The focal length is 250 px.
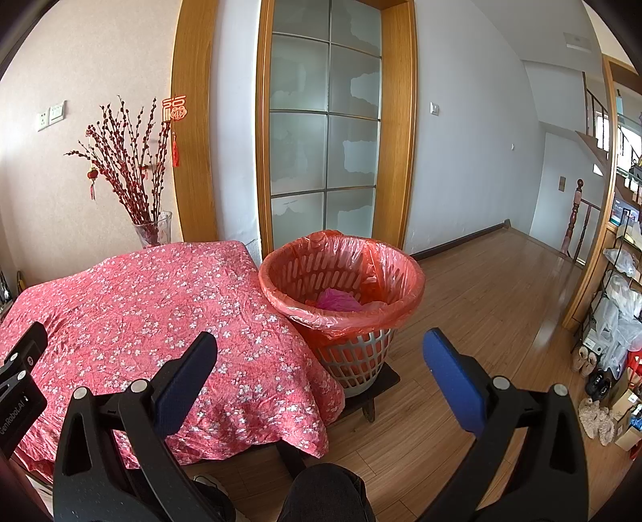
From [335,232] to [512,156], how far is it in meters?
3.333

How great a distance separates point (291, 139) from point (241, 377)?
54.53 inches

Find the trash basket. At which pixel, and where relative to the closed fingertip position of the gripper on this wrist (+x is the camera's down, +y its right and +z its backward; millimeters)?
(341, 276), offset (0, 47, -449)

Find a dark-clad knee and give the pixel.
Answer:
[325,494]

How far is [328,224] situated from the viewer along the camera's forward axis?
1734 millimetres

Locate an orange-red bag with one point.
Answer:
(401, 297)

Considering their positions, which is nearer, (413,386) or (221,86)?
(221,86)

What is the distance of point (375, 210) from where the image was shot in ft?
6.064

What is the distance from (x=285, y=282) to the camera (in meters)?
0.485

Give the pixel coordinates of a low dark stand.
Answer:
(381, 381)

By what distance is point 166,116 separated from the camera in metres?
0.428

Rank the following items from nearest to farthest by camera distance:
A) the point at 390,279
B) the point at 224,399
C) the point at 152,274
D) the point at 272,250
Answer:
the point at 224,399 → the point at 152,274 → the point at 390,279 → the point at 272,250

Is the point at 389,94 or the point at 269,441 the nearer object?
the point at 269,441

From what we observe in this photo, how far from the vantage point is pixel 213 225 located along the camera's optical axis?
3.295 feet

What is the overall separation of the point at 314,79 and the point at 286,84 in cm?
19.0

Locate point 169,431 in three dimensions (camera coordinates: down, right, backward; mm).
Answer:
(57, -50, -56)

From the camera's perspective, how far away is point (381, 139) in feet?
5.215

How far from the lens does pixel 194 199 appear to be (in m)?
0.914

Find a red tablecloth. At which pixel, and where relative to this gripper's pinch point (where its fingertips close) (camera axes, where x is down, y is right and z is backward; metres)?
(140, 305), offset (0.037, -0.300, -0.198)

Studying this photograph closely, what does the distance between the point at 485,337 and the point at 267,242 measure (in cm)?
135.3

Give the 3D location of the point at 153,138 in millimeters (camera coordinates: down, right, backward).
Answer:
(-491, -666, -735)

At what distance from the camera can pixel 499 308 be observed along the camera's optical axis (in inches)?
55.89
